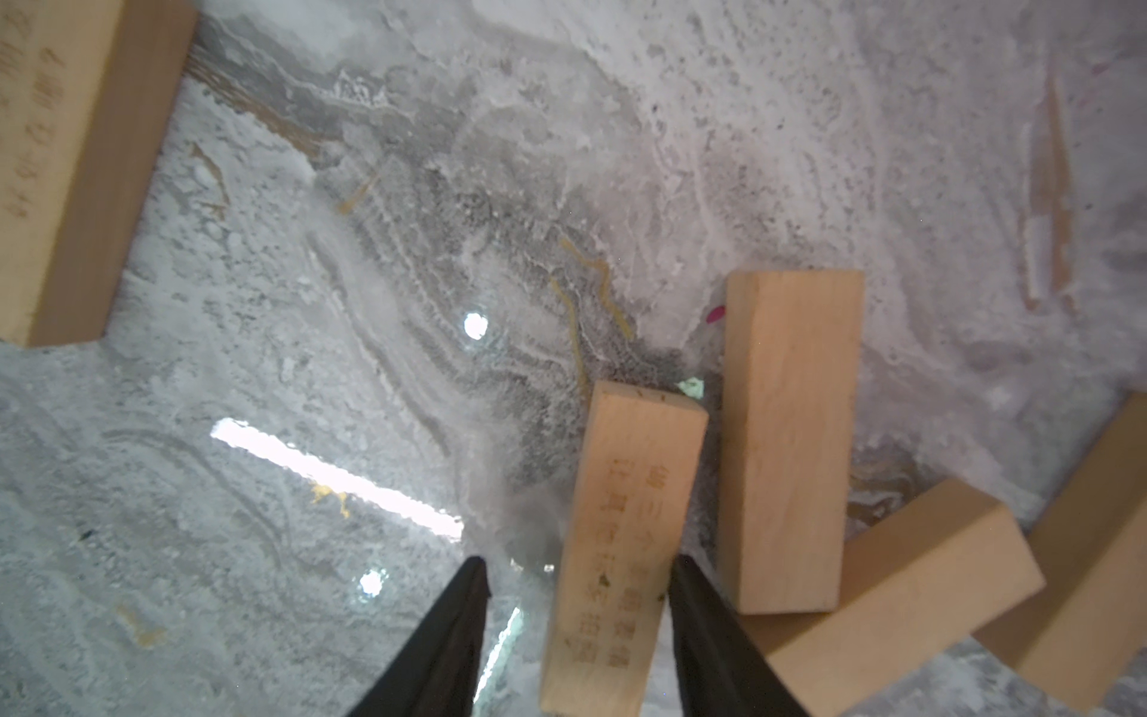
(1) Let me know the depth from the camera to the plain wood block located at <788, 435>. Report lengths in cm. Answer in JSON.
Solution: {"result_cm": 9.0}
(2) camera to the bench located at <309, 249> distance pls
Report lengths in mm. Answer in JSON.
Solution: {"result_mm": 95}
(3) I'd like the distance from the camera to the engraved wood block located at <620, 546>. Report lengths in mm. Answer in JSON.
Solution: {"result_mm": 90}
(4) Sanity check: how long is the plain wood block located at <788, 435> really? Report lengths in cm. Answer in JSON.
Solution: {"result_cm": 7.4}
